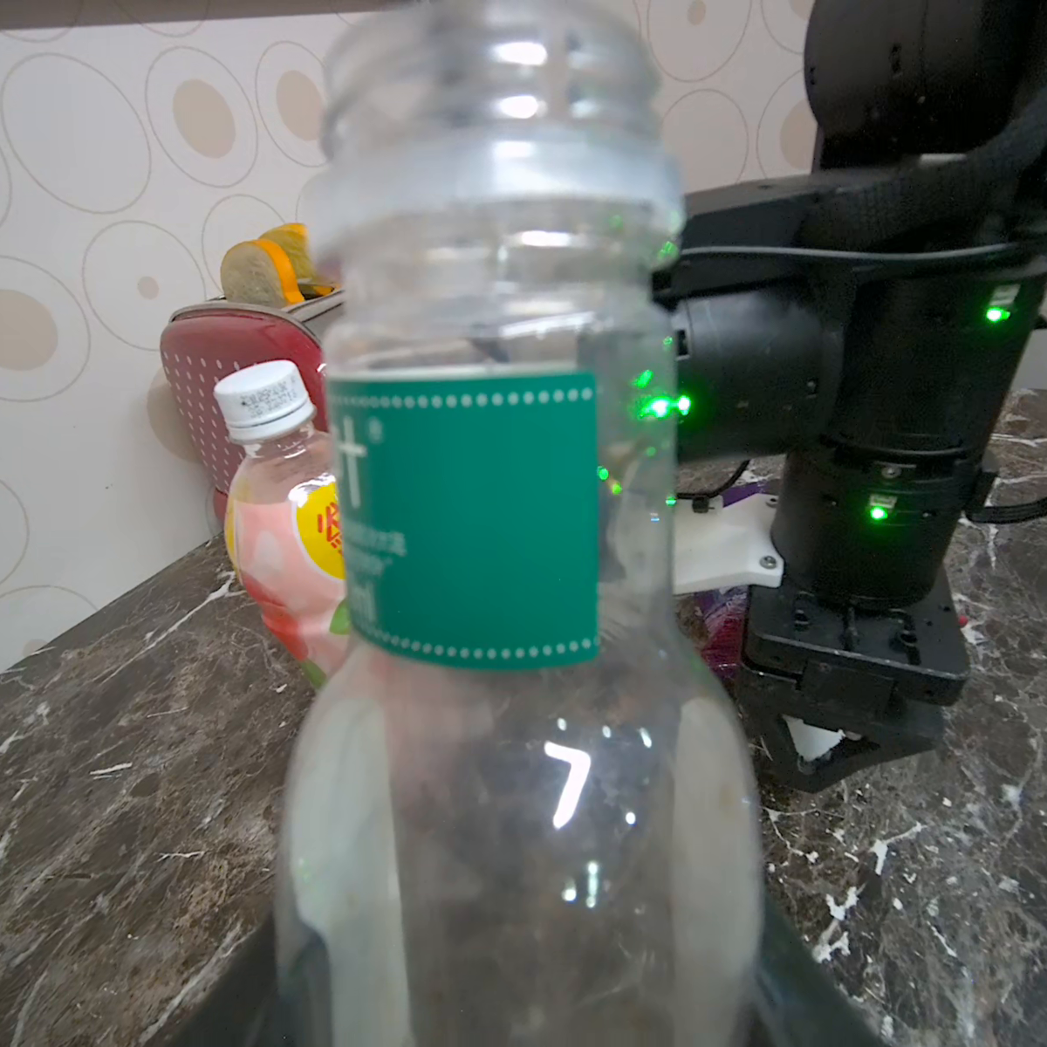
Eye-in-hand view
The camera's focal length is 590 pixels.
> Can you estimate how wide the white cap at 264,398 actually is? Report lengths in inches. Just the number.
1.2
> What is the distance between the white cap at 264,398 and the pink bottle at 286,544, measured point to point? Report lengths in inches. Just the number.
1.9
